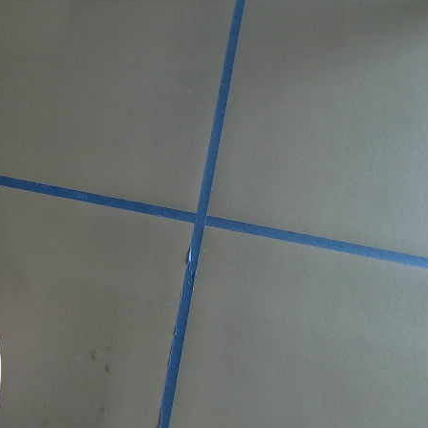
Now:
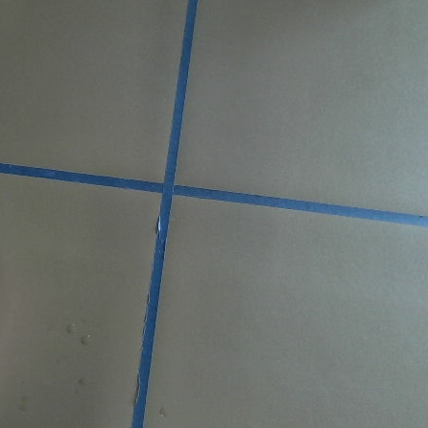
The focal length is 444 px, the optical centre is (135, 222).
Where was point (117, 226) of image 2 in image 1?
[147, 254]
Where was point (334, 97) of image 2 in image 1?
[373, 136]
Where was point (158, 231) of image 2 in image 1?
[188, 262]
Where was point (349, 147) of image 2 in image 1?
[386, 188]
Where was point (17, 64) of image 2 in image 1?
[55, 83]
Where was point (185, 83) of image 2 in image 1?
[223, 112]
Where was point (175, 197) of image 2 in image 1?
[207, 228]
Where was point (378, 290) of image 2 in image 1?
[408, 336]
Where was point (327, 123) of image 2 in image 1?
[365, 162]
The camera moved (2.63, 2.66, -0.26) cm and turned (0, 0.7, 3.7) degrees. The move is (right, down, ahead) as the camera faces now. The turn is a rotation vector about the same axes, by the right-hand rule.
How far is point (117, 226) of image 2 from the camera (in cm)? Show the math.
Same point in image 1: (147, 254)
Lens distortion: small
With the camera's turn undone = (147, 254) rotated by (0, -0.7, -3.7) degrees = (144, 253)
Parallax in x = 144 - 117 = 27 px
Pixels from centre = 144 - 135 = 9 px
Depth = (focal length * move right - pixels from centre * move ahead) / parallax = (444 * 2.63 - 9 * (-0.26)) / 27 = (1167.72 - (-2.34)) / 27 = 1170.06 / 27 = 43.3 cm
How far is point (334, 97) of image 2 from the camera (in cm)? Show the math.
Same point in image 1: (373, 136)
Lens distortion: small
With the camera's turn undone = (373, 136) rotated by (0, -0.7, -3.7) degrees = (360, 122)
Parallax in x = 360 - 334 = 26 px
Pixels from centre = 360 - 135 = 225 px
Depth = (focal length * move right - pixels from centre * move ahead) / parallax = (444 * 2.63 - 225 * (-0.26)) / 26 = (1167.72 - (-58.5)) / 26 = 1226.22 / 26 = 47.2 cm
